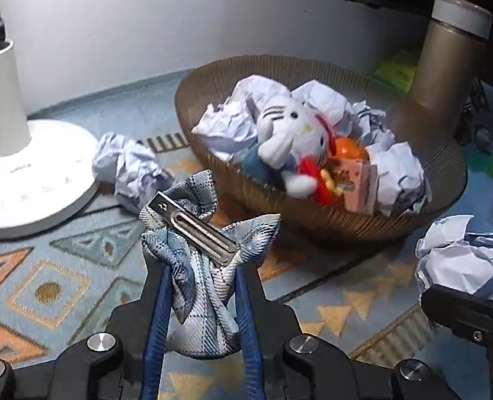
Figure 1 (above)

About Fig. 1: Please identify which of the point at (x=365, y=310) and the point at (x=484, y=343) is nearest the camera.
point at (x=484, y=343)
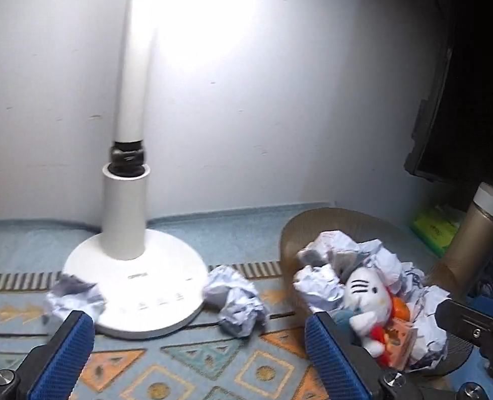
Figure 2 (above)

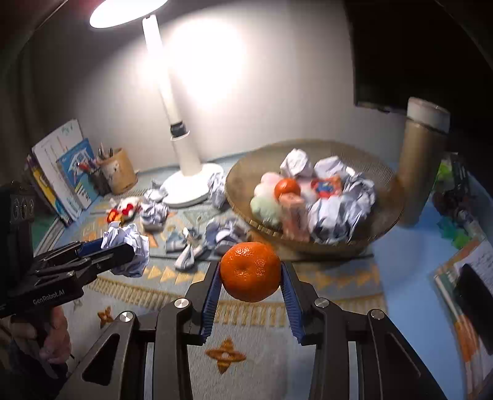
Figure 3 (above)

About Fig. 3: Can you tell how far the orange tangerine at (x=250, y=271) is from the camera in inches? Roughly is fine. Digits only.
4
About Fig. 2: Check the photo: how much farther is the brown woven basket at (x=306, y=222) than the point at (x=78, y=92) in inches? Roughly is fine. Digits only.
4
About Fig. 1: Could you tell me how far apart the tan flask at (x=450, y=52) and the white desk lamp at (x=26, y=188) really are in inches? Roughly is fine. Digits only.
17
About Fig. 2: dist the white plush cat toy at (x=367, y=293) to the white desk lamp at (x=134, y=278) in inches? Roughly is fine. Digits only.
9
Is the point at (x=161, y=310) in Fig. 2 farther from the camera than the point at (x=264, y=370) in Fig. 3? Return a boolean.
True
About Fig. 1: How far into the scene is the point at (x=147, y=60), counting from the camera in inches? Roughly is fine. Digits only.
15
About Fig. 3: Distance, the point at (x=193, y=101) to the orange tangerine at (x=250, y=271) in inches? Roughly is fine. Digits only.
17
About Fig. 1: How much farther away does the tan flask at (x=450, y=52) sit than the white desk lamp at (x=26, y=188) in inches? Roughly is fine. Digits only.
2
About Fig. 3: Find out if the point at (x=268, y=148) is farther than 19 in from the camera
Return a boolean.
False
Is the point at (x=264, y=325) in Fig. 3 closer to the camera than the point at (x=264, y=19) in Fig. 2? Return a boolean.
True
